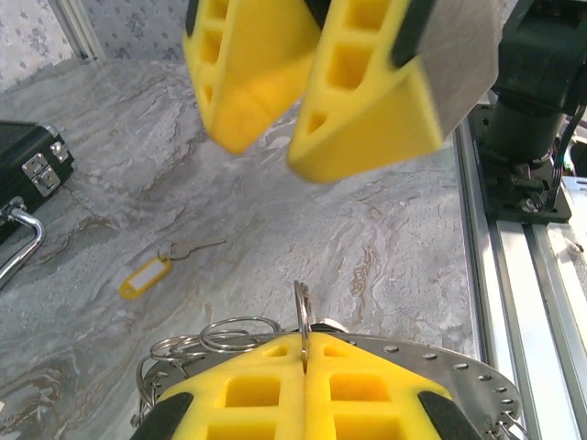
Where's the yellow tag at 151,272 relative to the claw, left or right?
Looks like left.
How far forward along the tool axis does the yellow tag at 151,272 sit relative to the gripper's fingertips?
The yellow tag at 151,272 is 19.2 centimetres ahead.
